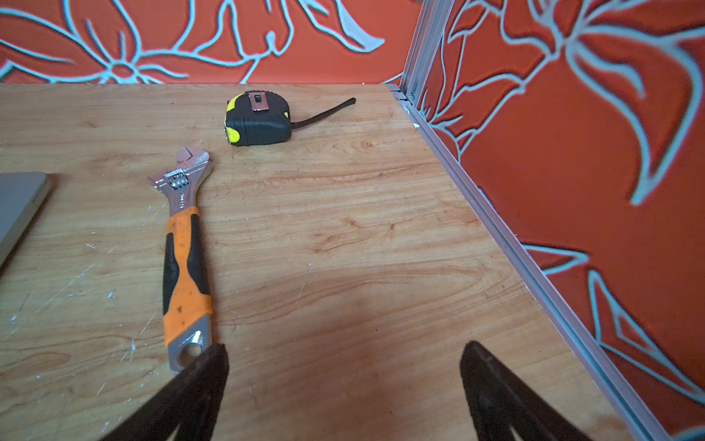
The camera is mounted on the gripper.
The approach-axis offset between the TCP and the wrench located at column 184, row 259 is 0.092 meters.
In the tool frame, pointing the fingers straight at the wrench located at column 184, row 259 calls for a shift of 0.125 meters left and 0.024 meters down.
